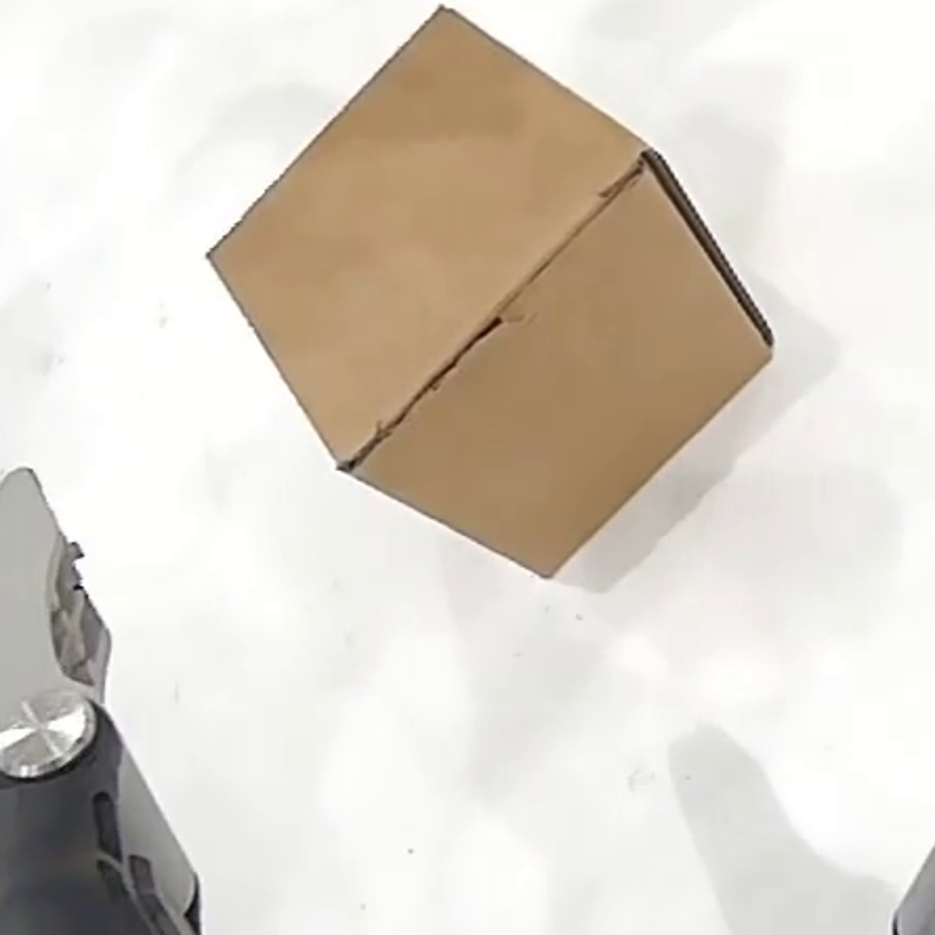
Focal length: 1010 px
From this photo, how wide is the brown carton?
A: 172 mm
B: 107 mm
-> B
